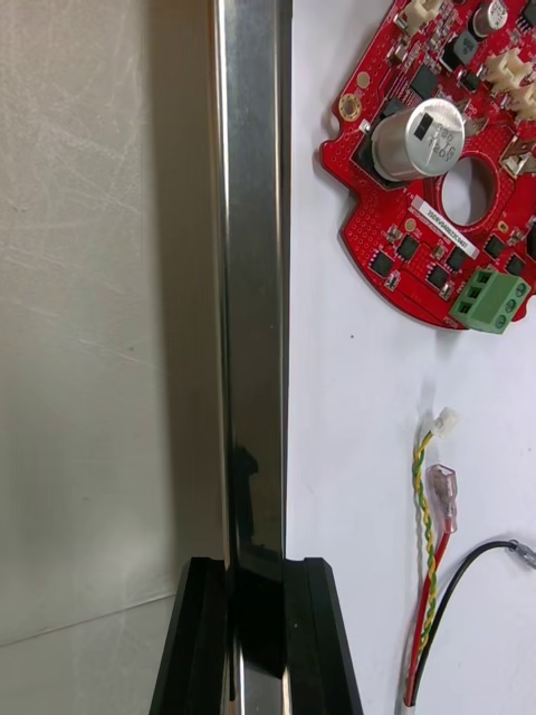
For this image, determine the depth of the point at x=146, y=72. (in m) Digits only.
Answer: 0.09
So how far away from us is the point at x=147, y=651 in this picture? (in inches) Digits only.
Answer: 5
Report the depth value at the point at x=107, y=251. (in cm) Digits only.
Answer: 10
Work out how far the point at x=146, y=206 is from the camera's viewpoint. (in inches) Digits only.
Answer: 4
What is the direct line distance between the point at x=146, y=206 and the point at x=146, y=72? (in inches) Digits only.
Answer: 1
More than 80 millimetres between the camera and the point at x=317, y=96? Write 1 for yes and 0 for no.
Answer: 1
